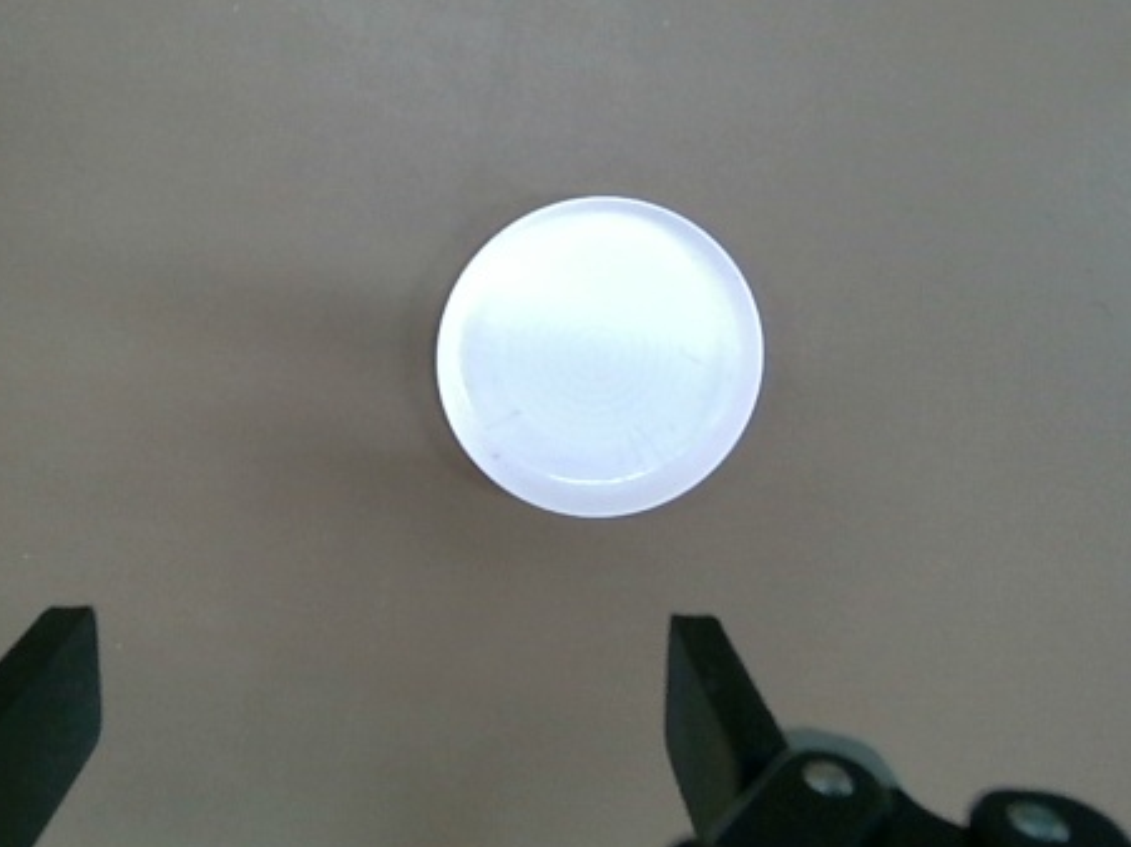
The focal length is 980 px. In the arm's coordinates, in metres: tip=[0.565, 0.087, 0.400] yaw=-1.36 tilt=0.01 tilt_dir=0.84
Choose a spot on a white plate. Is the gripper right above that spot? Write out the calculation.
White plate: pixel (604, 327)
Spot straight below the gripper: (436, 313)
Gap right in the picture ~ 0.096 m
Gap up in the picture ~ -0.009 m
Picture right, in the arm's axes = (cos(yaw), sin(yaw)) = (cos(-1.36), sin(-1.36)) = (0.209, -0.978)
Picture up, in the arm's axes = (-sin(yaw), cos(yaw)) = (0.978, 0.209)
Move = gap right * picture right + gap up * picture up = 0.096 * (0.209, -0.978) + (-0.009) * (0.978, 0.209) = (0.011, -0.096) m
New position = tip + move = (0.565, 0.087) + (0.011, -0.096) = (0.576, -0.009) m
Length of the move = sqrt(0.011**2 + (-0.096)**2) = 0.097 m
Lined up (within 0.02 m)? 0.097 >= 0.02, so no
